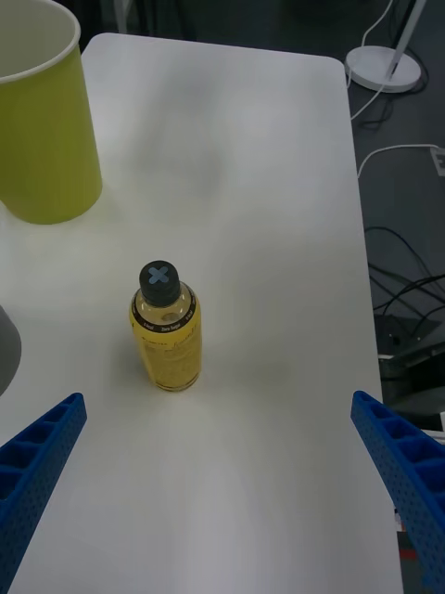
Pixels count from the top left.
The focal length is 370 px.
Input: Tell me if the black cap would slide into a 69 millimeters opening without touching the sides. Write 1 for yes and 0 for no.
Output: 1
